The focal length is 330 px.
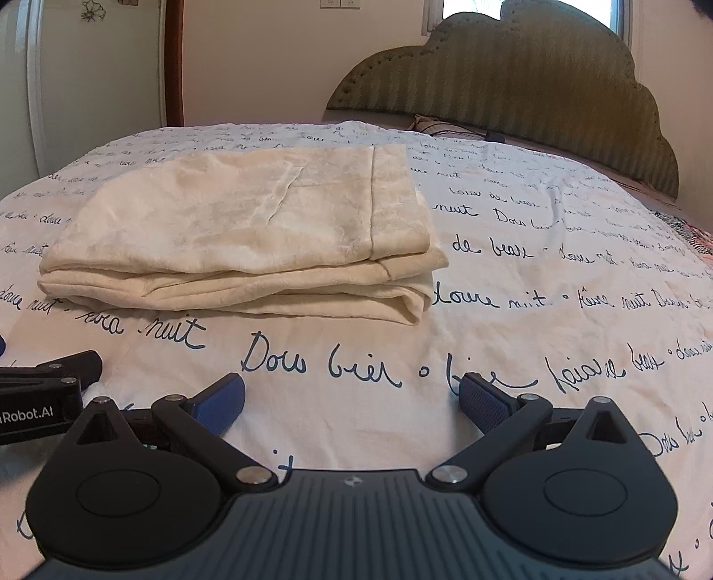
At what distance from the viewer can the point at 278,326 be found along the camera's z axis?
174 mm

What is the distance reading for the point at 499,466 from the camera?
56mm

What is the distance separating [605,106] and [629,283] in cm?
165.2

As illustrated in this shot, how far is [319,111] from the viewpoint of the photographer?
4.404 feet

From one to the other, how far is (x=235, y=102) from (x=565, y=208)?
1515 millimetres

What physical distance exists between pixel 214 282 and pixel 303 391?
3.11 inches

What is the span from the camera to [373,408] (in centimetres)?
13.9

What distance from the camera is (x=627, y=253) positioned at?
0.972 feet

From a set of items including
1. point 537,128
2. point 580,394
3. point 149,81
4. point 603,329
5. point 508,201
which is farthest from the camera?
point 537,128

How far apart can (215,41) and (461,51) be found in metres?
1.131

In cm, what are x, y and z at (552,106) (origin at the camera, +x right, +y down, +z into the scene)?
(93.6, -92.3, 117.6)

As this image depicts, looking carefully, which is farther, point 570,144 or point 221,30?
point 570,144

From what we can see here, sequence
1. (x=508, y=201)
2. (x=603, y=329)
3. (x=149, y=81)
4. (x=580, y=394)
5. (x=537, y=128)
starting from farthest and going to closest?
1. (x=537, y=128)
2. (x=149, y=81)
3. (x=508, y=201)
4. (x=603, y=329)
5. (x=580, y=394)

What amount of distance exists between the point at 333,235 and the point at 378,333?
0.067 meters

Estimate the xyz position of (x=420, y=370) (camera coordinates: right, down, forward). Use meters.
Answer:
(0.031, 0.034, 0.158)

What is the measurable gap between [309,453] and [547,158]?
83.2cm

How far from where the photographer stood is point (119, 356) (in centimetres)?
14.4

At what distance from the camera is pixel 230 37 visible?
110.1 centimetres

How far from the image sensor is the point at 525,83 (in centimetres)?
113.0

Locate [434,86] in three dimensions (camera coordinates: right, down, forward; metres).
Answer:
(0.341, -0.933, 1.204)

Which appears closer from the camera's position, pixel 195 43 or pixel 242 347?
pixel 242 347

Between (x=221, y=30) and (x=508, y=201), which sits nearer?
(x=508, y=201)

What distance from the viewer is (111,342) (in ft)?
0.493
